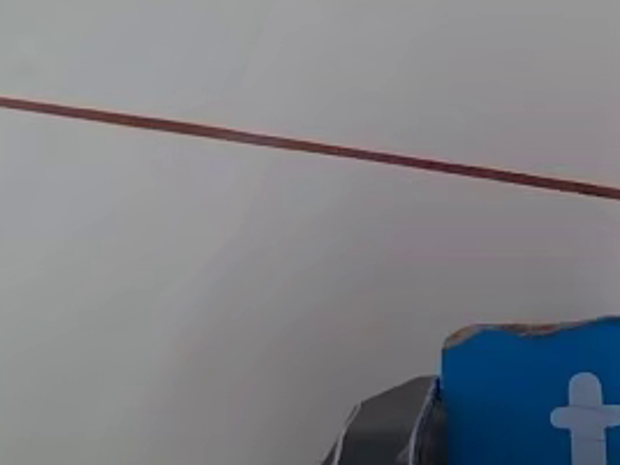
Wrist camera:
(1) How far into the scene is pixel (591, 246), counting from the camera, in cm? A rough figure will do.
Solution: Roughly 12 cm.
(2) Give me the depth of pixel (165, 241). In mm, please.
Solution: It's about 135 mm away.
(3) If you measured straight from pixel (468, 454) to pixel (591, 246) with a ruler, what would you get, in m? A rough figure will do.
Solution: About 0.04 m apart.
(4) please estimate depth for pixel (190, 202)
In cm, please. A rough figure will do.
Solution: 14 cm from the camera.
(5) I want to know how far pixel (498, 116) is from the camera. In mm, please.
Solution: About 139 mm from the camera.
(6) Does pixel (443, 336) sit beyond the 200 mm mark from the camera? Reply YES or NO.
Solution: NO.
